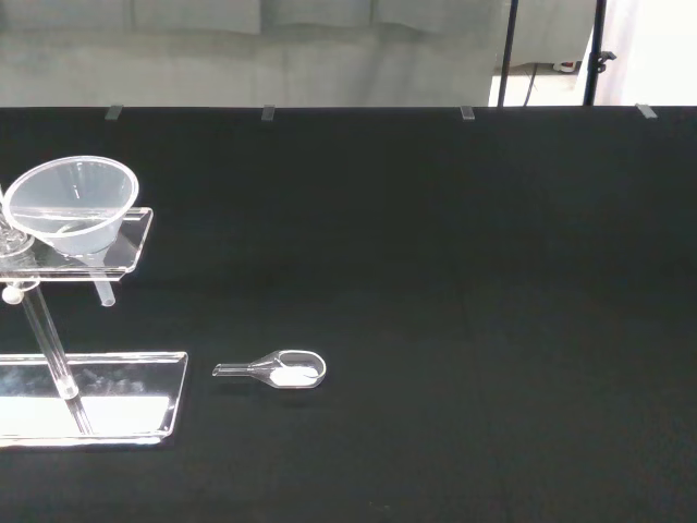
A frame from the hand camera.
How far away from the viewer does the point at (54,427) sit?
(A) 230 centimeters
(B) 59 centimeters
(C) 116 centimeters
B
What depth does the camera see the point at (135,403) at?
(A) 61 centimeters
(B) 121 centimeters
A
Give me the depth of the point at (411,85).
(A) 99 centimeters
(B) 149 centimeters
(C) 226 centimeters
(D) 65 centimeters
B
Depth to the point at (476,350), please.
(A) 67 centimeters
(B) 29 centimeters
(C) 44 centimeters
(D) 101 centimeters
A
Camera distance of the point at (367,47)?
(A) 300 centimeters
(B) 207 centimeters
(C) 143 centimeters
C
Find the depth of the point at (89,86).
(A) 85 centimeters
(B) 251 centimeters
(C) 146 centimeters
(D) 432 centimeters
C
